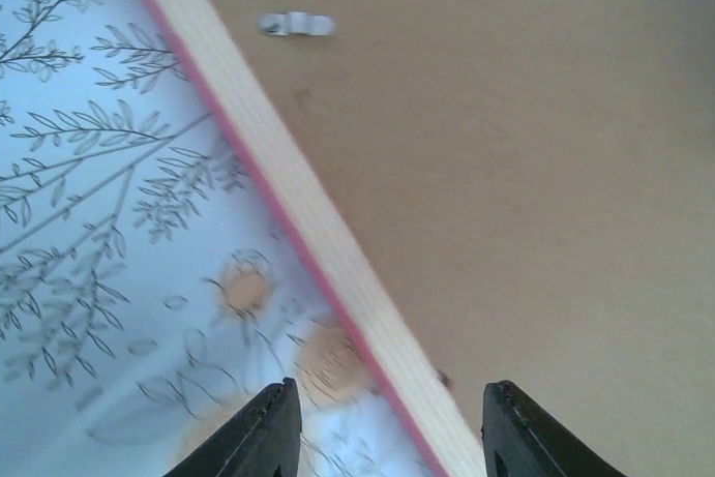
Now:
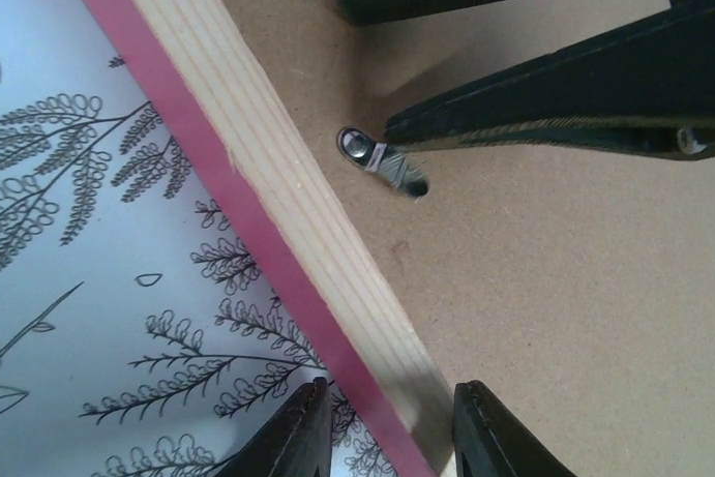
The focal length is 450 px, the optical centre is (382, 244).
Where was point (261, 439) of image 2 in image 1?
on the gripper
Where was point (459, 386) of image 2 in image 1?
on the gripper
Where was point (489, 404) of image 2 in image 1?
on the gripper
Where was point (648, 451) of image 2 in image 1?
out of view
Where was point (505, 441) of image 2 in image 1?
on the gripper
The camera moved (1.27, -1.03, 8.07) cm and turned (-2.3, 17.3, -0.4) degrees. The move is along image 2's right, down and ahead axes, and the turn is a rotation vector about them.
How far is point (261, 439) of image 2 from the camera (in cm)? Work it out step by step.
Same point in image 1: it moves with the camera, so can't triangulate
Depth by eye ≈ 6.7 cm
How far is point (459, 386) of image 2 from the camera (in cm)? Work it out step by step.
Same point in image 1: it moves with the camera, so can't triangulate
Depth by eye ≈ 8.8 cm
